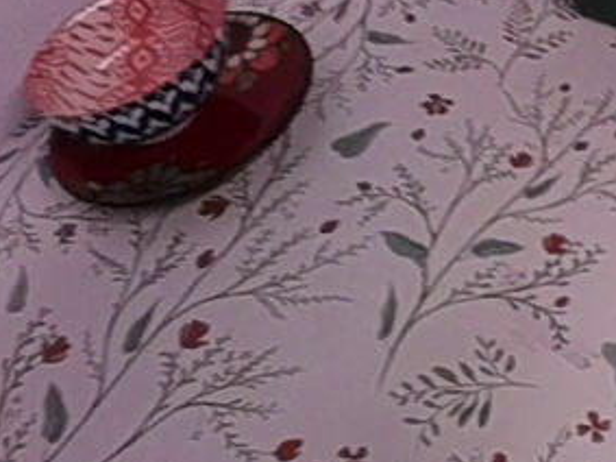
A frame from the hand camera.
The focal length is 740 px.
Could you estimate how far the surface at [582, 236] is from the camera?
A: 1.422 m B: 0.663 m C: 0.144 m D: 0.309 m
D
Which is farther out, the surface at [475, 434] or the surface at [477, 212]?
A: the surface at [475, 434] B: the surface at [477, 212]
B
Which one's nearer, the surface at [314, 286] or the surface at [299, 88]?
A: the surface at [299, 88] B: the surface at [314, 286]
B
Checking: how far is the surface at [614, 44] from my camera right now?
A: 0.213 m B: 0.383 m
B
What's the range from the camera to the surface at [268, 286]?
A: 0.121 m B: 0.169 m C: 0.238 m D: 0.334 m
D
